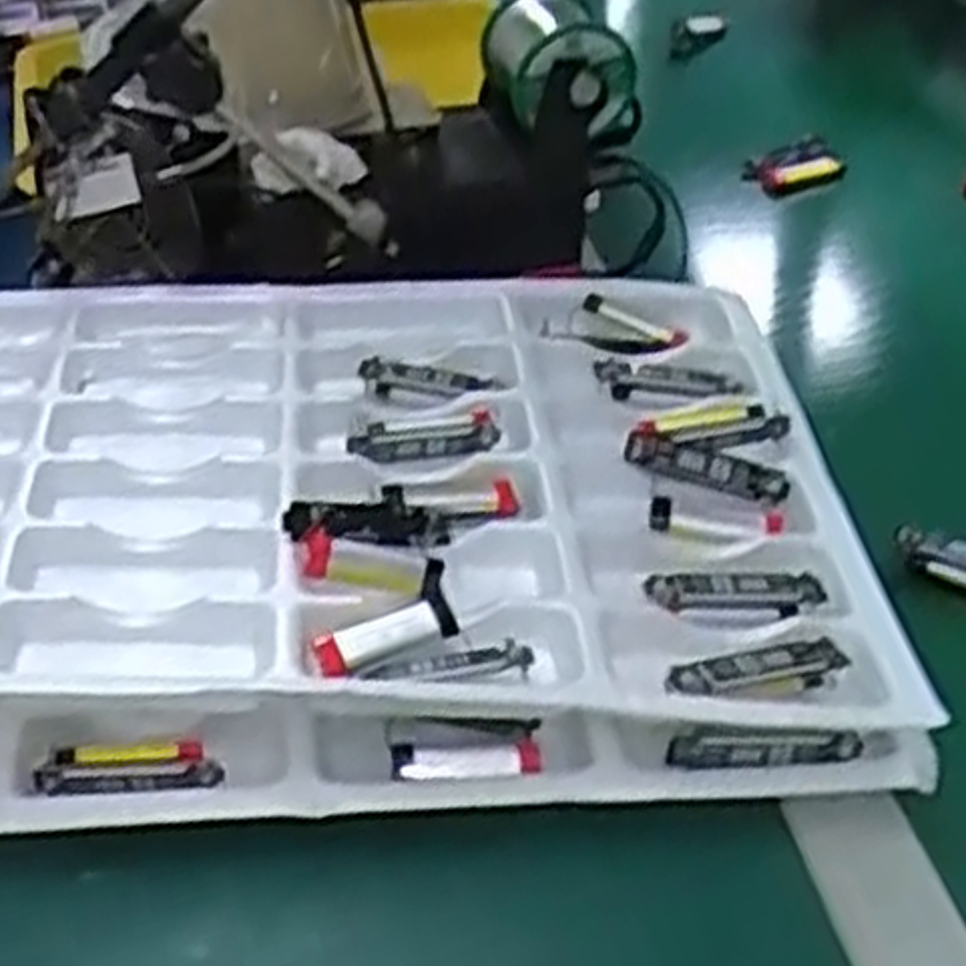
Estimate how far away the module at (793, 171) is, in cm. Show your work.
Edges: (750, 183), (836, 151)
Actual size ≈ 6.1 cm
Size in pixels = √((836 − 750)² + (183 − 151)²) = 92 px
Focal length ≈ 1490 px
Depth = focal length × actual size ÷ size in pixels = 1490 × 6.1 ÷ 92 = 98.8 cm
